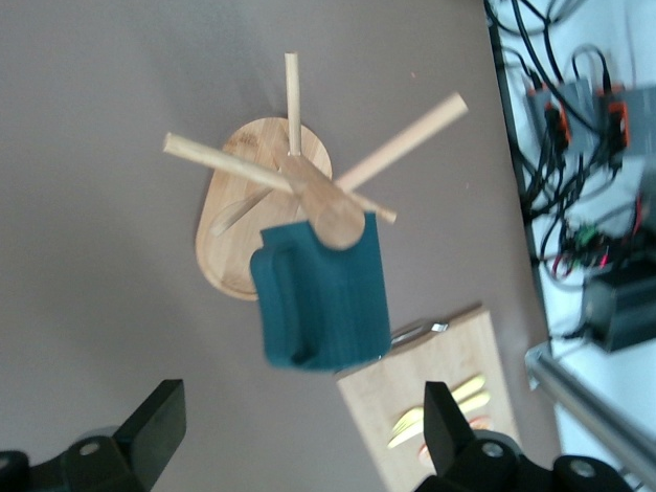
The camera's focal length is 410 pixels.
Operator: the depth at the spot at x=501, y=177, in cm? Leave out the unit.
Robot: 52.5
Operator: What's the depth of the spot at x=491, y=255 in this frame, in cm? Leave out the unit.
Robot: 56.4
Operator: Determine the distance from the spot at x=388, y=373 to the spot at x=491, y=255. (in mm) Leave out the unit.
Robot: 221
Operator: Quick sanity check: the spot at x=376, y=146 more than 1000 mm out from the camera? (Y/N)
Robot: N
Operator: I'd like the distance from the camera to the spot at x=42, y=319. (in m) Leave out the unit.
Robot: 0.464
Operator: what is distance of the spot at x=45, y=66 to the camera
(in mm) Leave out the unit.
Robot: 384
